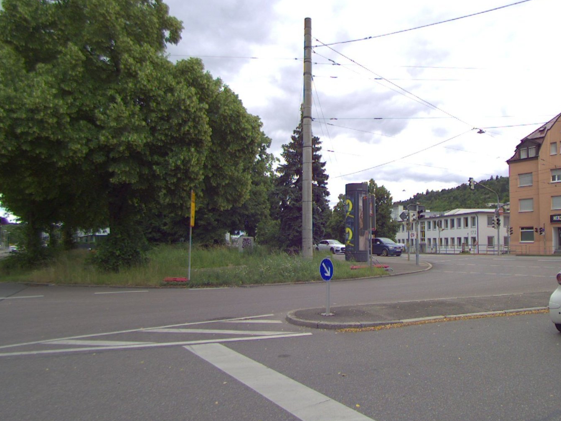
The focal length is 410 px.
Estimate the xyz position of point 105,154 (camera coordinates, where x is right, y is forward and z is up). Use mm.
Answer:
(-6913, 17481, 2126)

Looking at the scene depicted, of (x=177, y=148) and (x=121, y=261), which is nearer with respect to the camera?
(x=177, y=148)

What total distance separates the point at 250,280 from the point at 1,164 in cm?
1065

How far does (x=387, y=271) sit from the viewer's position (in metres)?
17.6

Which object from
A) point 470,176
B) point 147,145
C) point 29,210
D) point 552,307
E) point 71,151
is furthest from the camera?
point 470,176

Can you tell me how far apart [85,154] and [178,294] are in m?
8.86

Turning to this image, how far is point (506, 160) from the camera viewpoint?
169 ft

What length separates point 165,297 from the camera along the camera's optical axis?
1078cm

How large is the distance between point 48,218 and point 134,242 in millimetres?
9138

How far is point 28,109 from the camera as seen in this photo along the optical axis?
49.8ft

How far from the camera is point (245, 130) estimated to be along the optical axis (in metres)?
19.1

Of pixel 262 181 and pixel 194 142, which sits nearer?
pixel 194 142

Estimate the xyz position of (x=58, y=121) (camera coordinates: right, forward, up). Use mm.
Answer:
(-7647, 15432, 2940)

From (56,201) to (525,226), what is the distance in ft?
165

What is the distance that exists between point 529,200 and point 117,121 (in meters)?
50.4

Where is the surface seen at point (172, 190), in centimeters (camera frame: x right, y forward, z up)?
(-439, 1764, 78)

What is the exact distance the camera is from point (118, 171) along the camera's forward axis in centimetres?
1584

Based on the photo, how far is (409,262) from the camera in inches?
873

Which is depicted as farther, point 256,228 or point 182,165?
point 256,228

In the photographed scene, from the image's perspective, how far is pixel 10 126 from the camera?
56.3 feet

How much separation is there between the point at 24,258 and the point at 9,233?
2.19 m

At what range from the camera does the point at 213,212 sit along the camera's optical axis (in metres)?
37.2

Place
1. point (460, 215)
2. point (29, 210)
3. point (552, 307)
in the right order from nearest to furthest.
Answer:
point (552, 307)
point (29, 210)
point (460, 215)
